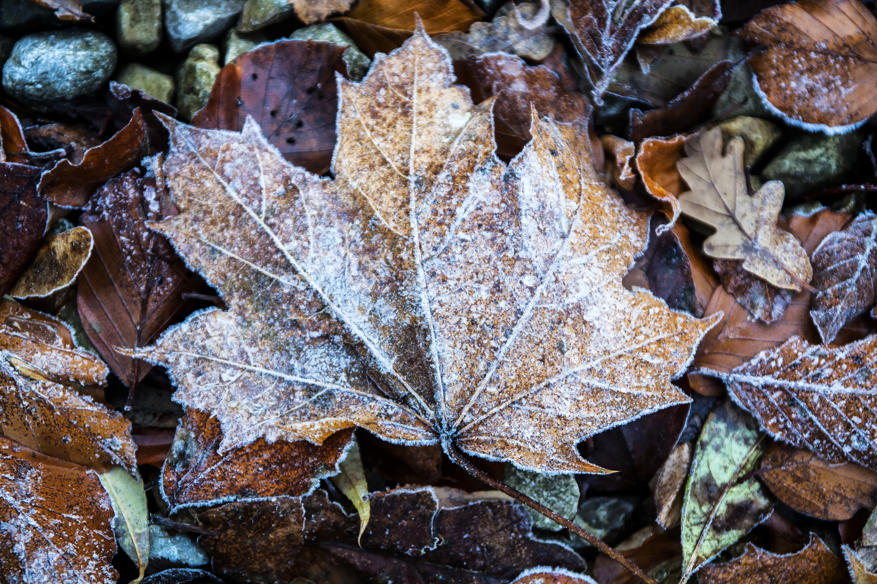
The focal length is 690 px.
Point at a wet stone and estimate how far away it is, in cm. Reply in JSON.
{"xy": [813, 162], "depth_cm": 17.2}
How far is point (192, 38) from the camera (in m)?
0.176
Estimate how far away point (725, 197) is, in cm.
16.6
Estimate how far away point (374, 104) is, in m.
0.146
